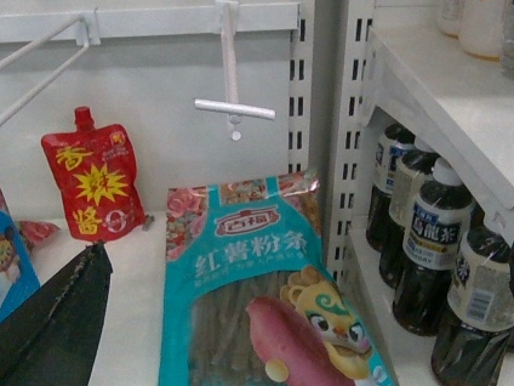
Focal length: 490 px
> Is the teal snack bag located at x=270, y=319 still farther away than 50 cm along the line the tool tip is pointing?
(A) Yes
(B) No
(B) No
